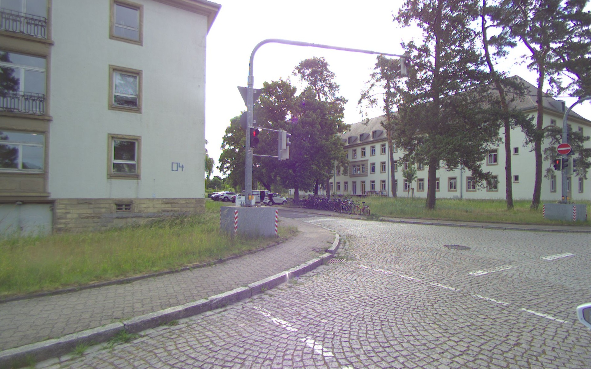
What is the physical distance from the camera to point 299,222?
15.3m

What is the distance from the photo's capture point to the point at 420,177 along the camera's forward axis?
2152 inches

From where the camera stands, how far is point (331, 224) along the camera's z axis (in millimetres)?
14899

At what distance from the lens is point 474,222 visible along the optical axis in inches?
601

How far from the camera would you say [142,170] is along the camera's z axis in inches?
646

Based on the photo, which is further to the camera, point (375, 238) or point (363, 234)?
point (363, 234)

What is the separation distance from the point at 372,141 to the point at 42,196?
5626 centimetres

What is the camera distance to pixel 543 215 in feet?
54.9

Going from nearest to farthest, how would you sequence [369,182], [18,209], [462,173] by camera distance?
[18,209]
[462,173]
[369,182]

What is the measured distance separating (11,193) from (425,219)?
66.4 ft

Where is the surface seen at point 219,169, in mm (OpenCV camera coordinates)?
(-14677, -3096, 57076)

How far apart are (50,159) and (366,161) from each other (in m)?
56.2

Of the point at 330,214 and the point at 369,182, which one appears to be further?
the point at 369,182

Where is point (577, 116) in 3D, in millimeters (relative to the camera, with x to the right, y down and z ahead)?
(38926, -9402, 42185)

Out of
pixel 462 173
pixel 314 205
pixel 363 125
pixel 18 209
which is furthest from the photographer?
pixel 363 125

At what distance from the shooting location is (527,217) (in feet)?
54.6

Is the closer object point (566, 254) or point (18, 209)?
point (566, 254)

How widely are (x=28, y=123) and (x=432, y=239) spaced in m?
18.0

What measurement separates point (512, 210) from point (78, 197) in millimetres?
25712

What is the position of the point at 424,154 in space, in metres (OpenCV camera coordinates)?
(7.43, -1.79, 17.75)

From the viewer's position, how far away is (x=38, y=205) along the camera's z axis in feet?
47.9

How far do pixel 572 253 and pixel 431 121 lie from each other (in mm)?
13558

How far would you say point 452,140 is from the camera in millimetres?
16657
